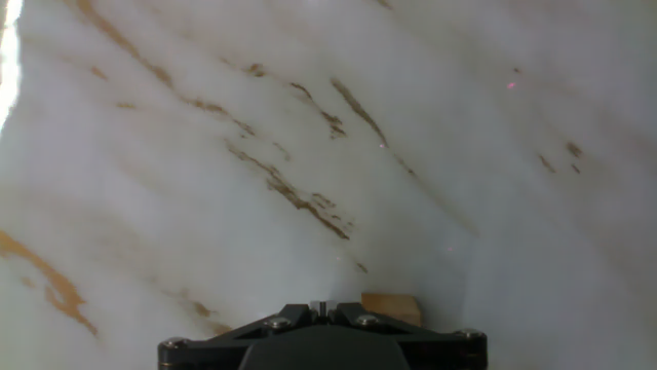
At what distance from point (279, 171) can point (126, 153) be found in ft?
0.284

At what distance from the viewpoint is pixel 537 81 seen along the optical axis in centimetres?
26.2

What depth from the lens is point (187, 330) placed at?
10.61 inches

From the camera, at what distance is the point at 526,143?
26.4cm

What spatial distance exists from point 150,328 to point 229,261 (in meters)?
0.060

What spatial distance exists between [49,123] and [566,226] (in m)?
0.299

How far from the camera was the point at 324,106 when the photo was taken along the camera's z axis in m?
0.262

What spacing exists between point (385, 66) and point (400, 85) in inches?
0.55

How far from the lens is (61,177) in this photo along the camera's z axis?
0.865 feet

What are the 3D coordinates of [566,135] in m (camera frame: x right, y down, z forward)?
(0.133, -0.026, 0.264)

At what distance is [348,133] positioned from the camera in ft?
0.864

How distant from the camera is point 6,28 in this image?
0.849ft

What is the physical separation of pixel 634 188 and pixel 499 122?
87 millimetres

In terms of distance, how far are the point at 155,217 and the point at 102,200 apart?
0.031 metres

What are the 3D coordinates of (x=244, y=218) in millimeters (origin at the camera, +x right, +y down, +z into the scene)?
(-50, 22, 266)

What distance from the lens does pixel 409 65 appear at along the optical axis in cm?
26.1

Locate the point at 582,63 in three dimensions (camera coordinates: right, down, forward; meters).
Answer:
(0.141, -0.066, 0.261)

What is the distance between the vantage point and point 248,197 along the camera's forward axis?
0.870 feet
